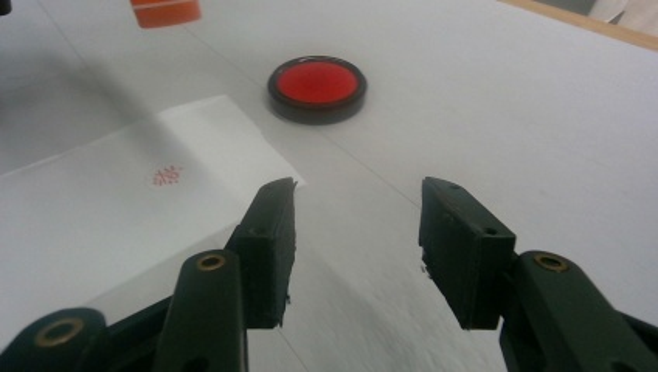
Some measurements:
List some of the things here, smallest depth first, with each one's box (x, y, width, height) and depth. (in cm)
1. white paper sheet: [0, 96, 301, 253]; 16.7 cm
2. red ink pad: [268, 56, 98, 68]; 22.7 cm

